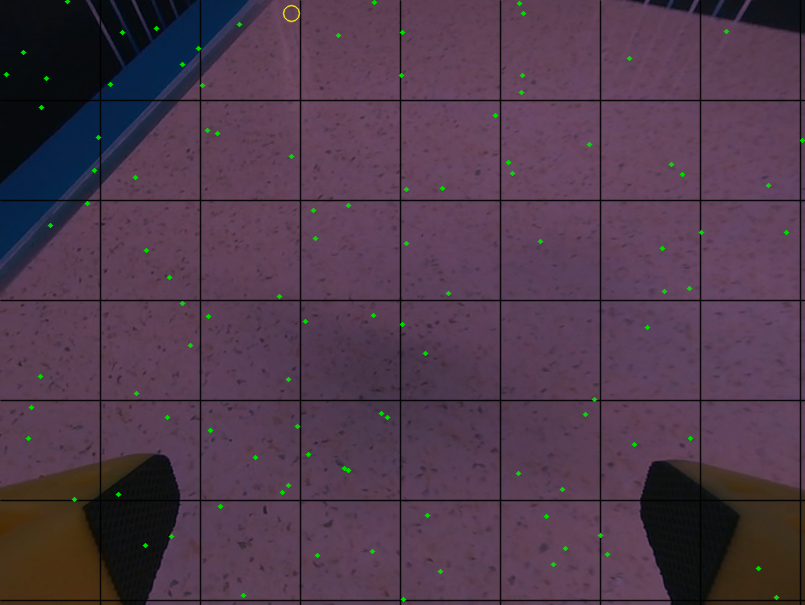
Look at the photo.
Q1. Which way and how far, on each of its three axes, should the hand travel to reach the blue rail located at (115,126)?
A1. Left by 21.1 cm, up by 2.7 cm and forward by 29.2 cm.

